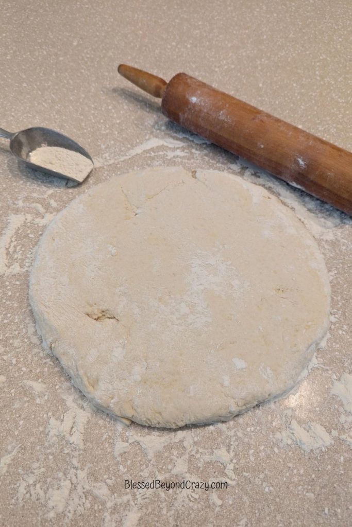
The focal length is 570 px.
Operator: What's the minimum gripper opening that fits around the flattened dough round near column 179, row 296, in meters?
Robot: 0.261 meters or so.
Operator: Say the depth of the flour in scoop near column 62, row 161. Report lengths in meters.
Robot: Around 0.615 meters.
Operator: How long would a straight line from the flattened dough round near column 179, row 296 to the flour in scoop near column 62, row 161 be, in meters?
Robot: Close to 0.219 meters.
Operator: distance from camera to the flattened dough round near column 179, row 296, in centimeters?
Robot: Around 49.9 centimeters.
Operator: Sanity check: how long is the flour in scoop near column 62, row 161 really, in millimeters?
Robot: Estimated 67 millimeters.
